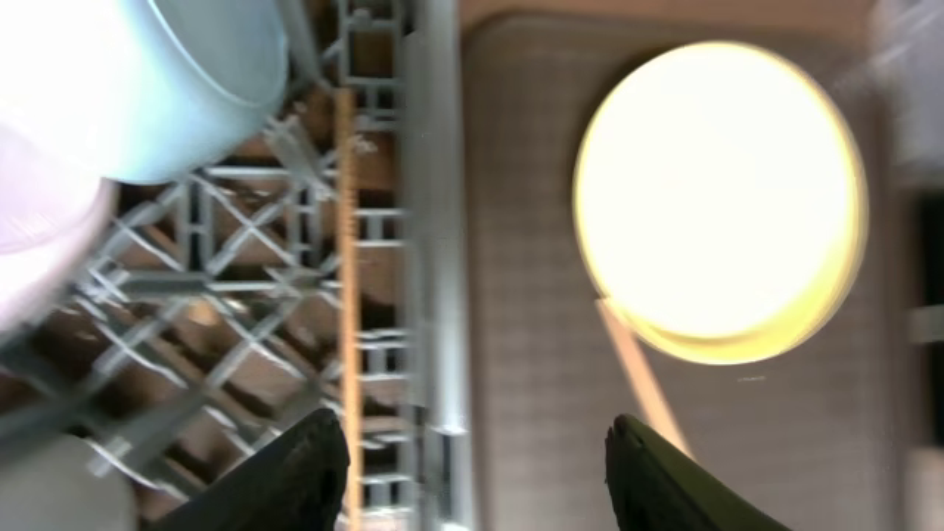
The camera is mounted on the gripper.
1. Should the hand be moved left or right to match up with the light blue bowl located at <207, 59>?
Left.
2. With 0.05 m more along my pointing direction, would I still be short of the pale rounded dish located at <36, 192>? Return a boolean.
True
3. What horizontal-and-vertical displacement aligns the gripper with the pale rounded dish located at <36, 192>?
0.142 m to the left, then 0.026 m up.
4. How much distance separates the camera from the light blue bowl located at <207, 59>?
0.145 m.
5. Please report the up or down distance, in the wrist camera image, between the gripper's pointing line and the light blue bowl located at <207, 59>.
0.065 m up.
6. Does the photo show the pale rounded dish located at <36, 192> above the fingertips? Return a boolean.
True.
